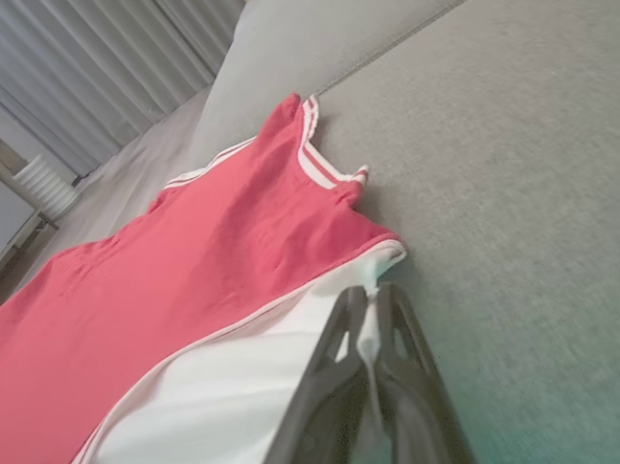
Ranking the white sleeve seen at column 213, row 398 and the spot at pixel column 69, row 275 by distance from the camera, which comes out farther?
The spot at pixel column 69, row 275
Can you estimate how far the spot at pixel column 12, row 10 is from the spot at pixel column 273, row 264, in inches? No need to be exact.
164 inches
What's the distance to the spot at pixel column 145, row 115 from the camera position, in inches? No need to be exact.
154 inches
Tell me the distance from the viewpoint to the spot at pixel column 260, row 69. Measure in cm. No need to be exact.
78 centimeters
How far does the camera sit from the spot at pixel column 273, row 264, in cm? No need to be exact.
22 centimeters
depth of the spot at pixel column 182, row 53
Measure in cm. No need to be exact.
369 centimeters
